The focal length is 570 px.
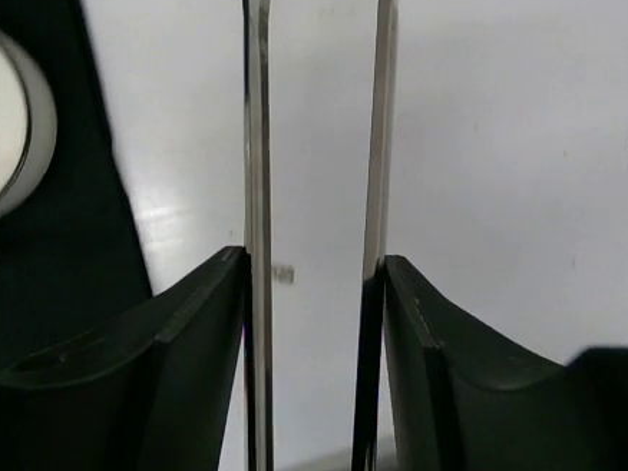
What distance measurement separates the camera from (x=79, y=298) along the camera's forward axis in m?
0.313

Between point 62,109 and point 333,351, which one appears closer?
point 62,109

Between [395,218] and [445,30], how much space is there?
0.121 meters

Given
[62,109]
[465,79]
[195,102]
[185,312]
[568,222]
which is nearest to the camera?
[185,312]

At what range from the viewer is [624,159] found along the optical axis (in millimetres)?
371

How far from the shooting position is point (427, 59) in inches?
13.40

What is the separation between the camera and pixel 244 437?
0.346 metres

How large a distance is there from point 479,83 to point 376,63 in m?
0.069

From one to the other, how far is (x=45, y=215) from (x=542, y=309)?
310mm

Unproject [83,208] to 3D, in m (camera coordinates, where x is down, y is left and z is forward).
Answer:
(-0.015, 0.124, 0.307)

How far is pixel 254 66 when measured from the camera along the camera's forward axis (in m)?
0.324

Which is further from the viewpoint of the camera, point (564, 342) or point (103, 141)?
point (564, 342)

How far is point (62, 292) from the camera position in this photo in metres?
0.311

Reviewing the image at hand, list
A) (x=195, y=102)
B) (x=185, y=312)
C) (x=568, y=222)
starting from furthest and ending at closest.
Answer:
(x=568, y=222)
(x=195, y=102)
(x=185, y=312)

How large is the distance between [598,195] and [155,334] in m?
0.357

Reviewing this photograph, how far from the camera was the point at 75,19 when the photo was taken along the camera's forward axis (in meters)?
0.300

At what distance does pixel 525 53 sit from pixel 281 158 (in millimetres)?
172

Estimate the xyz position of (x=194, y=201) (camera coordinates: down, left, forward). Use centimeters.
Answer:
(-2.0, 6.9, 32.8)

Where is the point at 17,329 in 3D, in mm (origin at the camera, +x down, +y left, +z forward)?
(51, 159, 311)

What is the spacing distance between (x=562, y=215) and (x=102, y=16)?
0.309m

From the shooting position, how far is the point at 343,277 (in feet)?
1.142

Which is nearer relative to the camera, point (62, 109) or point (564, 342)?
point (62, 109)

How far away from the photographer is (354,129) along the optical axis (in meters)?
0.338
